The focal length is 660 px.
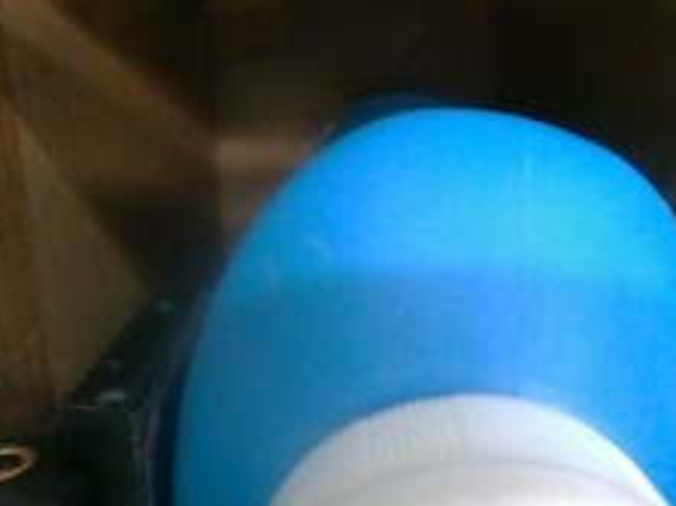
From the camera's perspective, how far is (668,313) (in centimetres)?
6.8

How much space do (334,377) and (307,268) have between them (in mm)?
11

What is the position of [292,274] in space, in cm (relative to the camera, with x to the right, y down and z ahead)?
(-0.5, 0.2, 6.5)

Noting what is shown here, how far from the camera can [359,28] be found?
22.0 centimetres

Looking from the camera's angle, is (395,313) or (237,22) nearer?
(395,313)

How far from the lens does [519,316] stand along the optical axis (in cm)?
6.3

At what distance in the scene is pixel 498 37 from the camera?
220 millimetres

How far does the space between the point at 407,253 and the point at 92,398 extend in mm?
38

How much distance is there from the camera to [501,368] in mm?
63

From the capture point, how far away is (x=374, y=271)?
0.063m

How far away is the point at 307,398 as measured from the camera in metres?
0.065

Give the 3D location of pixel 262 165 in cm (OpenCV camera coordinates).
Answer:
(-2.6, -3.0, 23.0)

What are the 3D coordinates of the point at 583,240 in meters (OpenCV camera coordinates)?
(0.024, -0.001, 0.065)

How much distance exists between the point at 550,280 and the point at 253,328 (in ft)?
0.098

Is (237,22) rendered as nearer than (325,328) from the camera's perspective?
No

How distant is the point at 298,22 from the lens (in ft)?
0.722

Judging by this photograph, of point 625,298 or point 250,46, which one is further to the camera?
point 250,46

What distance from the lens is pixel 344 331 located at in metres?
0.064

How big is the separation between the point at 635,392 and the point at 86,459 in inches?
2.30
